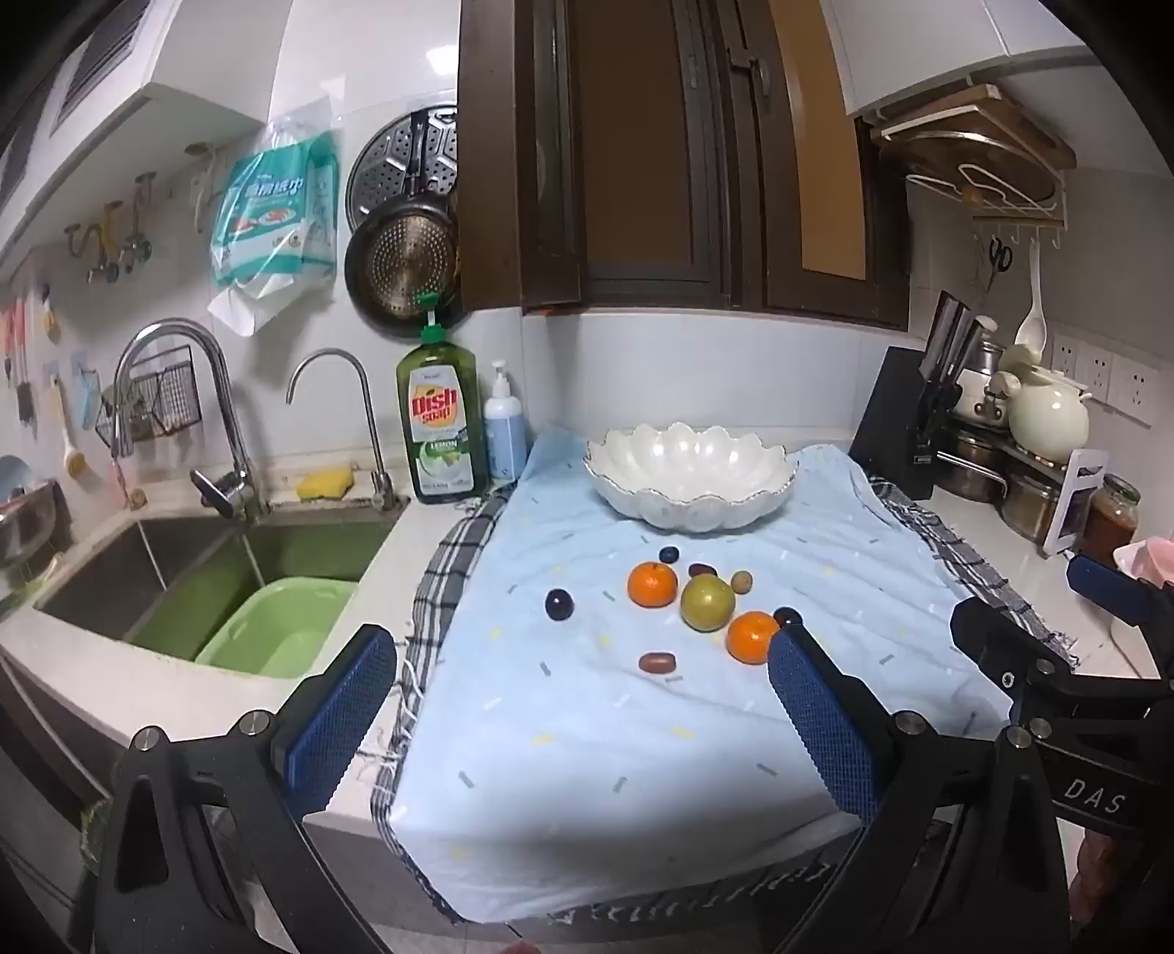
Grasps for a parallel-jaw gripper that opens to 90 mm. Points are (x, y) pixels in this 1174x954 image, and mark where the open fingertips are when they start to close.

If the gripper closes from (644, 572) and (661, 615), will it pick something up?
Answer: Yes

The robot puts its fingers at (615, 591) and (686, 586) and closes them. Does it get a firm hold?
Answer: Yes

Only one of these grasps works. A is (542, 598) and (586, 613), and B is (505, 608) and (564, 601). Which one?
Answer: A

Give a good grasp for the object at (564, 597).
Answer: [[534, 611], [584, 607]]

